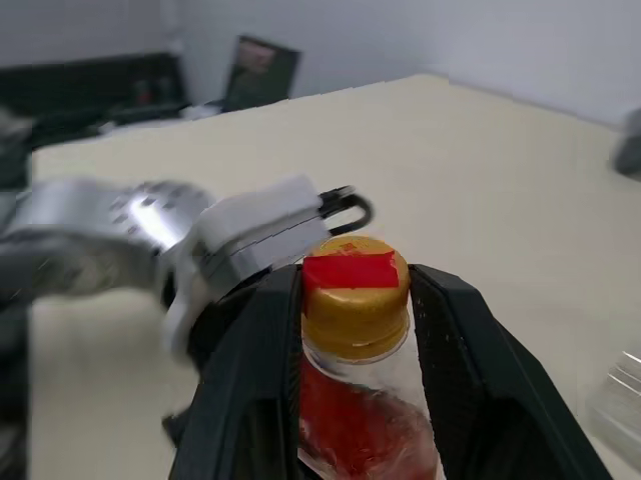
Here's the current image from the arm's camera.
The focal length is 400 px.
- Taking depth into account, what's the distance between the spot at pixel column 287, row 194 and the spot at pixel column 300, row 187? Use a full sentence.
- A straight line from the spot at pixel column 287, row 194 to the spot at pixel column 300, row 187 would be 0.7cm long.
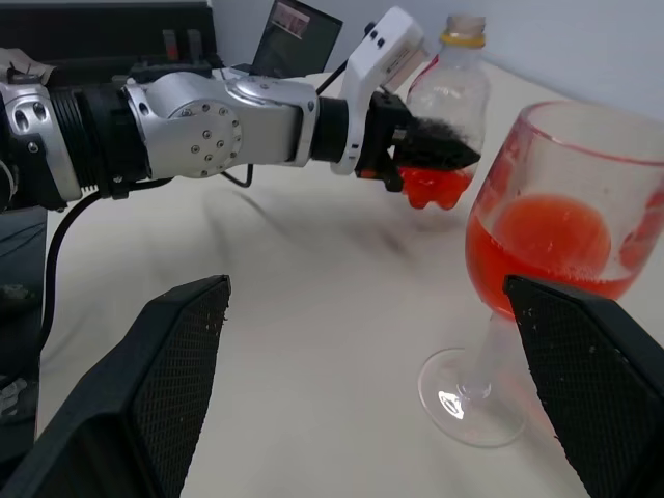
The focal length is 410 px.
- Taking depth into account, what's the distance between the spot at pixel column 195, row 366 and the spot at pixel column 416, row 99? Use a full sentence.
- A straight line from the spot at pixel column 195, row 366 to the spot at pixel column 416, row 99 would be 30.1cm long.
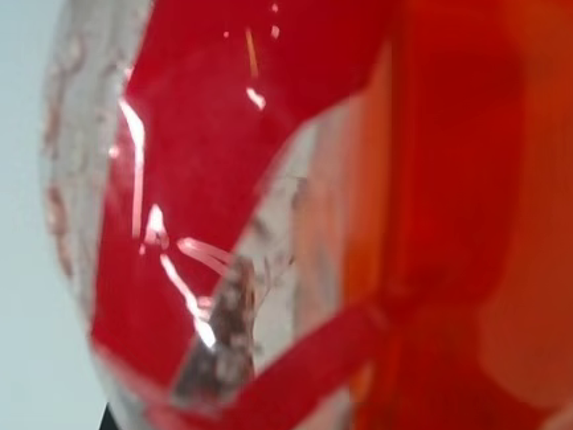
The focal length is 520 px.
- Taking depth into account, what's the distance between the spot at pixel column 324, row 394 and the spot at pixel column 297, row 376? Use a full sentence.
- A straight line from the spot at pixel column 324, row 394 to the spot at pixel column 297, row 376 would be 0.5cm long.
